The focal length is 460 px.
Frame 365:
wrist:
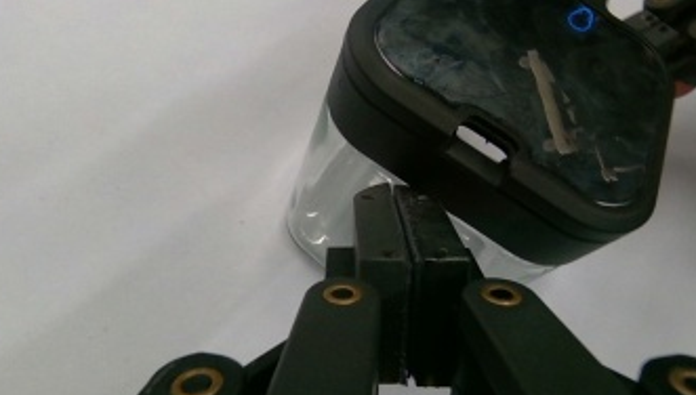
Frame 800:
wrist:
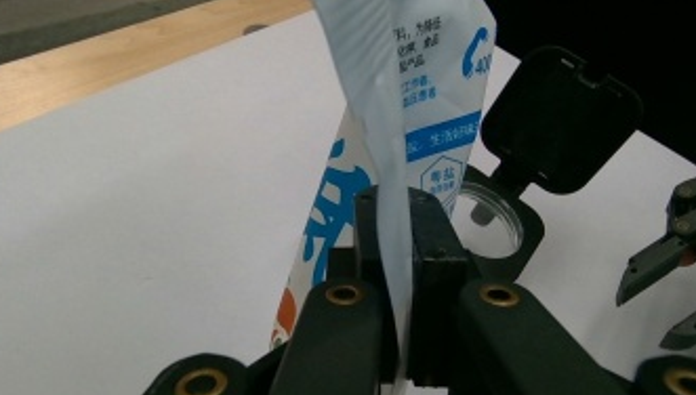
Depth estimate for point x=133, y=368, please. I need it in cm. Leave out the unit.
24
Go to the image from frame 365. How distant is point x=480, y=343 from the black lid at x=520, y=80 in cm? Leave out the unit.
7
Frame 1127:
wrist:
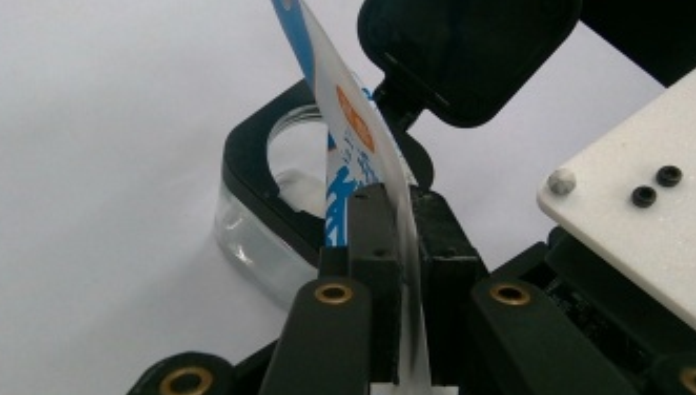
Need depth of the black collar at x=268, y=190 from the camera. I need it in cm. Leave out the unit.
17
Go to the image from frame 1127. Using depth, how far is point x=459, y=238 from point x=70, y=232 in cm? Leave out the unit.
20
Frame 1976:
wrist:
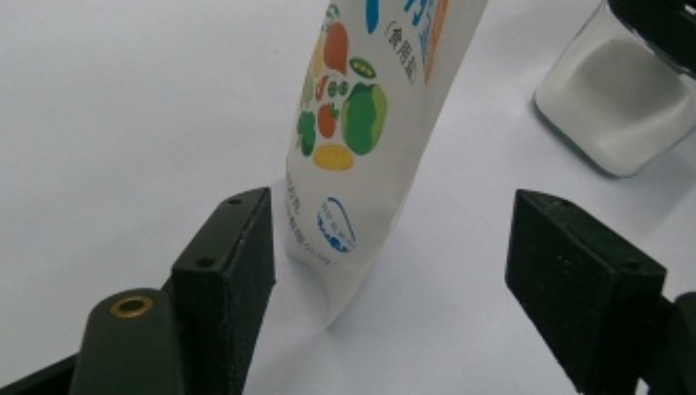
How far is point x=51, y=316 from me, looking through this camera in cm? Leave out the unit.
14
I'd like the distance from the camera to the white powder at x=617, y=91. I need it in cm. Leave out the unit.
22
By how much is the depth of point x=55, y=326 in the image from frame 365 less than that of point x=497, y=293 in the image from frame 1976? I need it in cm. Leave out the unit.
6
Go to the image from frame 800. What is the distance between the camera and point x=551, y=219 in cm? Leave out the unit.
41
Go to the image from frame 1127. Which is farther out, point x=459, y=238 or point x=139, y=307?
point x=139, y=307
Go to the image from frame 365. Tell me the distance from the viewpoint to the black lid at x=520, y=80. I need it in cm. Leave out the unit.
11
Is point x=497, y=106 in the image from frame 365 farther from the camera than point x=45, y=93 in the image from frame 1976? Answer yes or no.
No.
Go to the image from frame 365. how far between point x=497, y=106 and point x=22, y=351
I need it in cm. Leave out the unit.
14
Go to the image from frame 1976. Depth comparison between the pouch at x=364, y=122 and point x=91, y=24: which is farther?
point x=91, y=24
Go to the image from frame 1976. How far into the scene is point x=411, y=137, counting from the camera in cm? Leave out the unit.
10
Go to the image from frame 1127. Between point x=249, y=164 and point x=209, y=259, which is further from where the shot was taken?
point x=209, y=259
